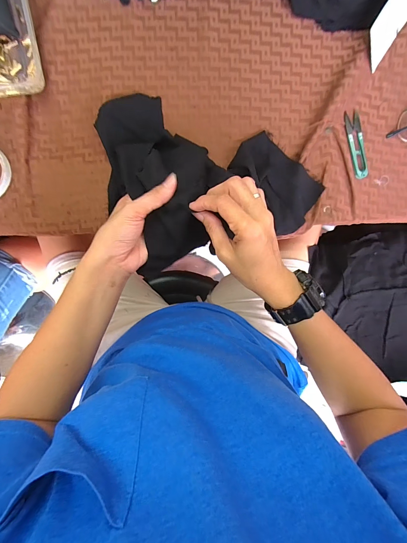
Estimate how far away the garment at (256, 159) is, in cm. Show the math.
Endpoints: (108, 186), (323, 186)
Actual size: about 28.7 cm
Size in pixels = 323 - 108 = 215 px
Focal length: about 260 px
Distance = focal length * actual size / size in pixels = 260 * 28.7 / 215 = 34.7 cm
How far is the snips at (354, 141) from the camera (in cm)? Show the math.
Endpoints: (345, 111), (358, 179)
Actual size: about 10.8 cm
Size in pixels = sqrt((358 - 345)^2 + (179 - 111)^2) = 69 px
Distance = focal length * actual size / size in pixels = 260 * 10.8 / 69 = 40.7 cm
